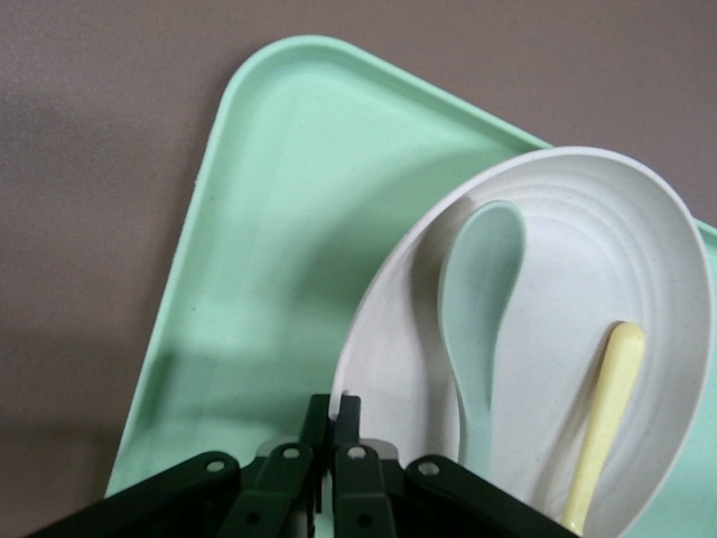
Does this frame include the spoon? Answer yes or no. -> yes
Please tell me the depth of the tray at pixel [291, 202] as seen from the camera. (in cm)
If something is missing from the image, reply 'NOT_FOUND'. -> 16.0 centimetres
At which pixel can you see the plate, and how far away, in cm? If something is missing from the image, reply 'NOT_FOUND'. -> [583, 258], 19.2 centimetres
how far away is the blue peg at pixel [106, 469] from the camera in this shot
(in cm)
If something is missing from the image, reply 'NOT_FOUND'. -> NOT_FOUND
